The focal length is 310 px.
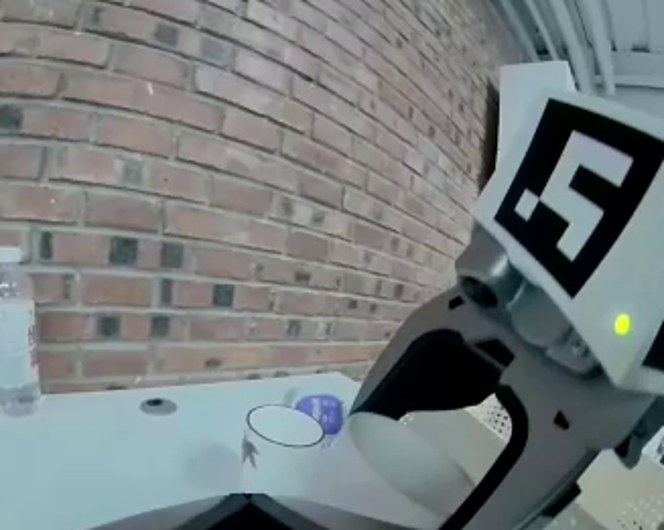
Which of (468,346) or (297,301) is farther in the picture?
(297,301)

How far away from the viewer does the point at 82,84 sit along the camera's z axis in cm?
32.9

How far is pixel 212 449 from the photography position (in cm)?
31.2

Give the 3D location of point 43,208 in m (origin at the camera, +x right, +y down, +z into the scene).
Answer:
(-0.370, -0.103, 0.305)

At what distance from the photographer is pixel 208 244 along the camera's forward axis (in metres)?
0.49

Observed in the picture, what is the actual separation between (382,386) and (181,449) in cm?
28.2

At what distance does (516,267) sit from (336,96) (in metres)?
0.65

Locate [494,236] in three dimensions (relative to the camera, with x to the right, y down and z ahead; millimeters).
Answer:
(63, -13, 122)

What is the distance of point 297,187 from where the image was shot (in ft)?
2.00

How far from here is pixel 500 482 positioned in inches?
3.77

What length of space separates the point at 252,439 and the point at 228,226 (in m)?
0.37

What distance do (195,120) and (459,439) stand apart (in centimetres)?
55.1

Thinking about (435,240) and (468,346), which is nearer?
(468,346)

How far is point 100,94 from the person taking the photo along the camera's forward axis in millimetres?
349

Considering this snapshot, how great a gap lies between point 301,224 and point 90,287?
40.2cm

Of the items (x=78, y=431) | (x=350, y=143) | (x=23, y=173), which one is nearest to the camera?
(x=78, y=431)

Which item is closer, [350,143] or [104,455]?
[104,455]

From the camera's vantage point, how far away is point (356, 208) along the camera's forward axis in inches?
28.77

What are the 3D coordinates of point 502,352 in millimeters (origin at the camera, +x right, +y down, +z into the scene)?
(78, 35, 134)

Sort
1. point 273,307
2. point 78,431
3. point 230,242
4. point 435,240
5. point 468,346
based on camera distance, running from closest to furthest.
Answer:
point 468,346
point 78,431
point 230,242
point 273,307
point 435,240

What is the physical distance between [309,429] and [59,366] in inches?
15.04

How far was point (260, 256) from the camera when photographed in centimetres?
56.4

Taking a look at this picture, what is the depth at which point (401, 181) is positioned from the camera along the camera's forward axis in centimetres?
84.0
